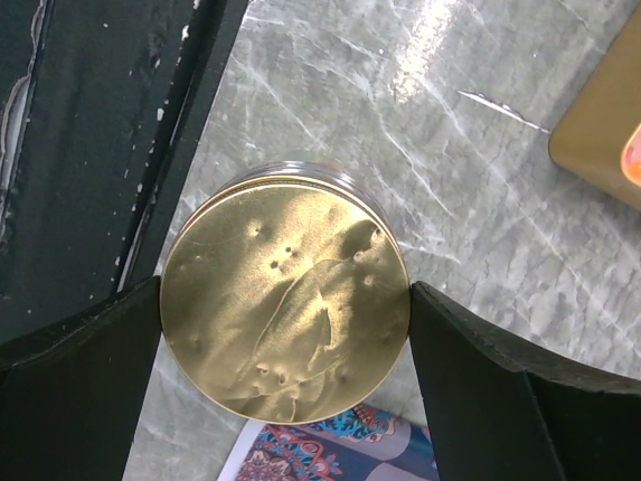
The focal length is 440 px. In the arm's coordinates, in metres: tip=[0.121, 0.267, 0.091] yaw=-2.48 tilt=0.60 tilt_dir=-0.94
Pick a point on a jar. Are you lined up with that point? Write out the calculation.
Jar: at (269, 250)
Spot straight below the gripper: (283, 290)
Gap right in the picture ≈ -0.004 m
Gap up in the picture ≈ 0.019 m
Picture right, in the arm's axes = (cos(yaw), sin(yaw)) = (cos(-2.48), sin(-2.48)) = (-0.789, -0.614)
Picture up, in the arm's axes = (-sin(yaw), cos(yaw)) = (0.614, -0.789)
Move = gap right × picture right + gap up × picture up = -0.004 × (-0.789, -0.614) + 0.019 × (0.614, -0.789) = (0.015, -0.013) m
New position = tip + move = (0.121, 0.267) + (0.015, -0.013) = (0.136, 0.254) m
Distance to move = √(0.015² + (-0.013)²) = 0.01985 m
Lined up (within 0.02 m)? 0.01985 < 0.02, so yes
